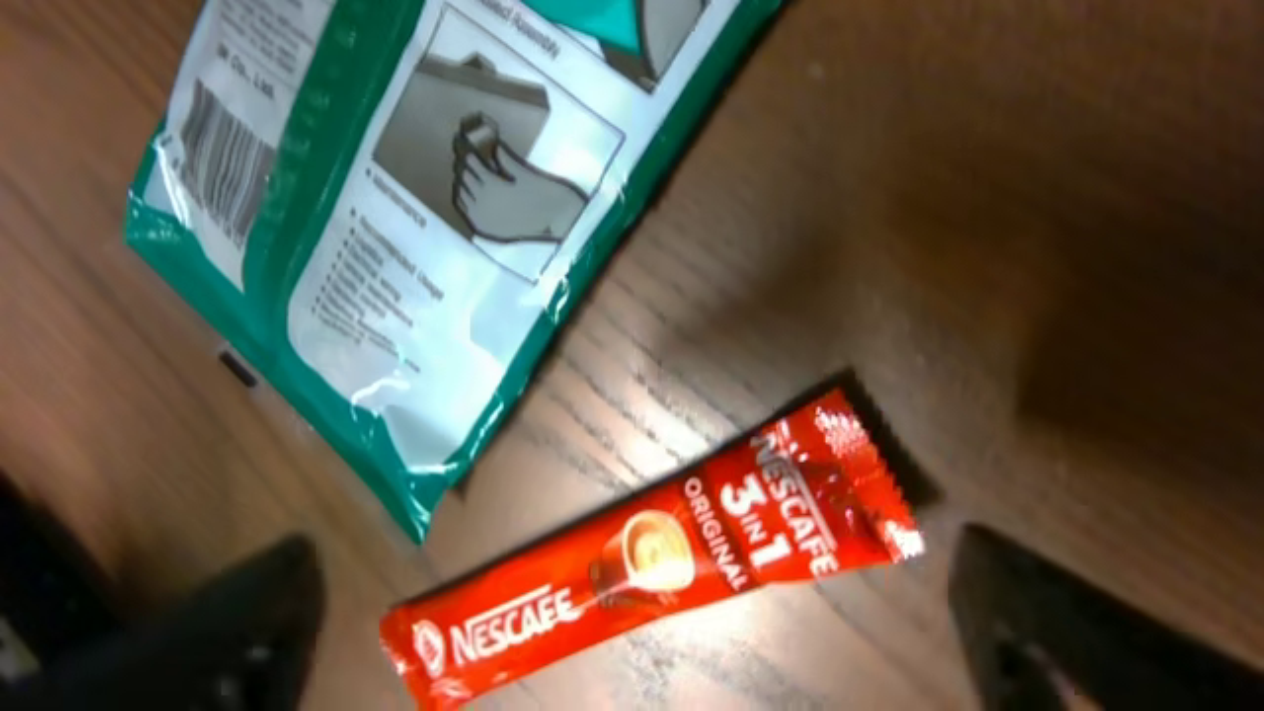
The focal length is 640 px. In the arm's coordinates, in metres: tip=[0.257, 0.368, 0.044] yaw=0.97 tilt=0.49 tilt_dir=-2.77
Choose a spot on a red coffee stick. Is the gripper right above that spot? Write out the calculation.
Red coffee stick: pixel (783, 512)
Where the gripper would land: (711, 490)
Gap right in the image: about 0.015 m
Gap up in the image: about -0.002 m
Image right, in the arm's axes = (cos(yaw), sin(yaw)) = (cos(0.97), sin(0.97)) = (0.565, 0.825)
Image up, in the arm's axes = (-sin(yaw), cos(yaw)) = (-0.825, 0.565)
Move = gap right * image right + gap up * image up = 0.015 * (0.565, 0.825) + (-0.002) * (-0.825, 0.565) = (0.010, 0.011) m
Goal = tip + move = (0.257, 0.368) + (0.010, 0.011) = (0.267, 0.379) m
Length of the move = sqrt(0.010^2 + 0.011^2) = 0.015 m
Lined up (within 0.02 m)? 0.015 < 0.02, so yes
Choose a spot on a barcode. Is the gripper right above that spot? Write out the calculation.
Barcode: pixel (230, 157)
Where the gripper would land: (711, 490)
Gap right in the image: about -0.129 m
Gap up in the image: about 0.074 m
Image right, in the arm's axes = (cos(yaw), sin(yaw)) = (cos(0.97), sin(0.97)) = (0.565, 0.825)
Image up, in the arm's axes = (-sin(yaw), cos(yaw)) = (-0.825, 0.565)
Move = gap right * image right + gap up * image up = -0.129 * (0.565, 0.825) + 0.074 * (-0.825, 0.565) = (-0.134, -0.065) m
Goal = tip + move = (0.257, 0.368) + (-0.134, -0.065) = (0.123, 0.303) m
Length of the move = sqrt((-0.134)^2 + (-0.065)^2) = 0.149 m
Lined up (within 0.02 m)? 0.149 >= 0.02, so no
